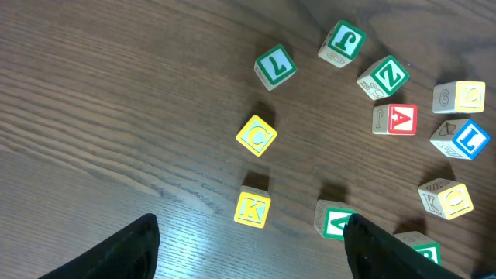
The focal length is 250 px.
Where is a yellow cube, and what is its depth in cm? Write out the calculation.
Location: (257, 135)
Opposite edges: (244, 125), (268, 145)
Span in the image = √((268 - 244)² + (145 - 125)²) = 31 px
True span ≈ 3.0 cm
Depth = focal length · true span / span in the image = 250 · 3.0 / 31 = 24.2 cm
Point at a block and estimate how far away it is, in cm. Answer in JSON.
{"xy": [460, 139], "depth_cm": 24.9}
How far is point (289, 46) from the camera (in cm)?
27.2
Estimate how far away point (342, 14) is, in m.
0.273
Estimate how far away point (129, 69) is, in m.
0.265
